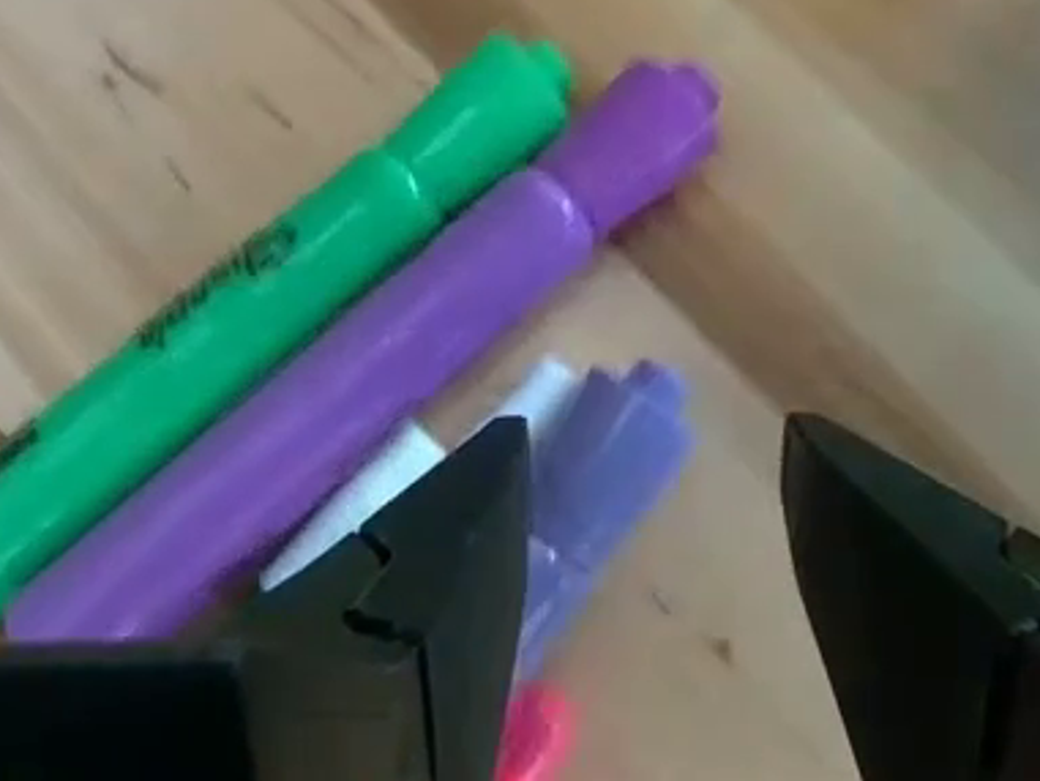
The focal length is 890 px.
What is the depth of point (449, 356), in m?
0.13
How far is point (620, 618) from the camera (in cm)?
12.9
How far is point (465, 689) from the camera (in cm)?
7.2
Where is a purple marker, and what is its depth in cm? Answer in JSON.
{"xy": [266, 465], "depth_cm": 12.3}
